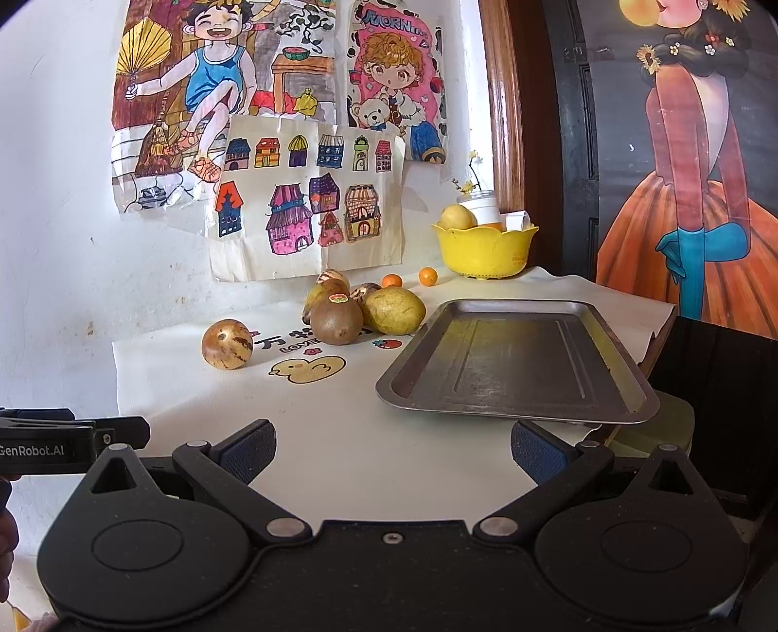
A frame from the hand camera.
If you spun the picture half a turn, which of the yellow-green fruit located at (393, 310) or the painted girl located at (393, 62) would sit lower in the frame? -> the painted girl
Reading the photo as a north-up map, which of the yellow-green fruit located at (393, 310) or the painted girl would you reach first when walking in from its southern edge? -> the yellow-green fruit
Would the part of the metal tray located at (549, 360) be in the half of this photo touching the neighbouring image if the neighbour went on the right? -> yes
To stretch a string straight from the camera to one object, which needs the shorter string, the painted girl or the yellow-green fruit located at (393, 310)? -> the yellow-green fruit
